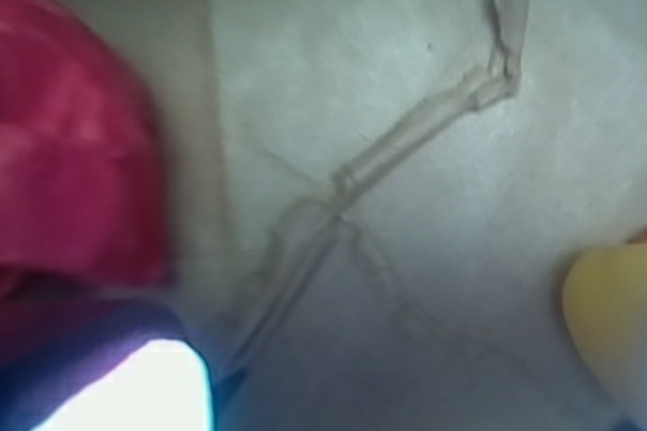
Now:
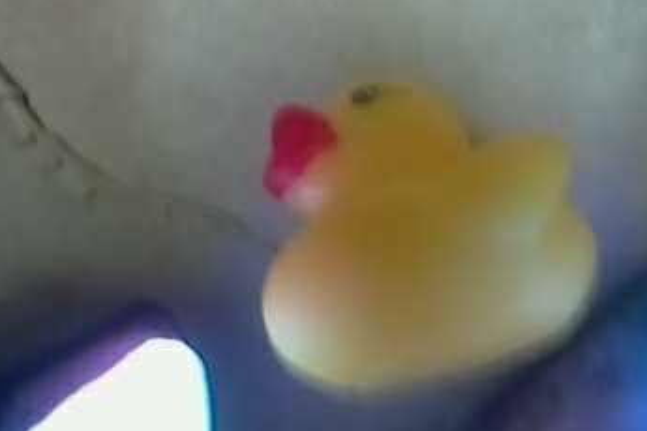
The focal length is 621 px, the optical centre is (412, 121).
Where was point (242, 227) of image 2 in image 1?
[528, 371]
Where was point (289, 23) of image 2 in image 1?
[574, 237]
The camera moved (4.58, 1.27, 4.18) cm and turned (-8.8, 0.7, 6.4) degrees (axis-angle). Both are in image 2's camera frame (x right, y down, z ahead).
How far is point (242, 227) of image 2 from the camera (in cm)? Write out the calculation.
In image 1: (528, 371)
Lens distortion: small
Corrected for the turn = (528, 371) rotated by (8.8, -0.7, -6.4) degrees = (536, 252)
Shift in x = 536 - 242 = 294 px
Pixels from centre = 536 - 412 = 124 px
Depth = (focal length · move right - pixels from centre · move ahead) / shift = (621 · 4.58 - 124 · 4.18) / 294 = (2844.18 - 518.32) / 294 = 2325.86 / 294 = 7.9 cm
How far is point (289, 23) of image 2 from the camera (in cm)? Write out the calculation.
In image 1: (574, 237)
Lens distortion: small
Corrected for the turn = (574, 237) rotated by (8.8, -0.7, -6.4) degrees = (570, 122)
Shift in x = 570 - 289 = 281 px
Pixels from centre = 570 - 412 = 158 px
Depth = (focal length · move right - pixels from centre · move ahead) / shift = (621 · 4.58 - 158 · 4.18) / 281 = (2844.18 - 660.44) / 281 = 2183.74 / 281 = 7.8 cm
